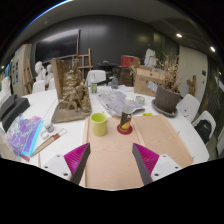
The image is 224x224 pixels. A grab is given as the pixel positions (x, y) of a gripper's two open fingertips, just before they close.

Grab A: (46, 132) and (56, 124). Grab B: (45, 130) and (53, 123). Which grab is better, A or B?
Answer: B

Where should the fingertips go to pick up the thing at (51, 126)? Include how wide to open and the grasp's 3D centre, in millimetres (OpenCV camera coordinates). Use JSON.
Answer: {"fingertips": [[43, 129], [53, 123]], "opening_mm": 80, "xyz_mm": [-371, 86, 402]}

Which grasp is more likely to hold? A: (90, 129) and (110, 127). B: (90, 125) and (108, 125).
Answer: B

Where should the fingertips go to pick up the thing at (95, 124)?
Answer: [[89, 122], [108, 121]]

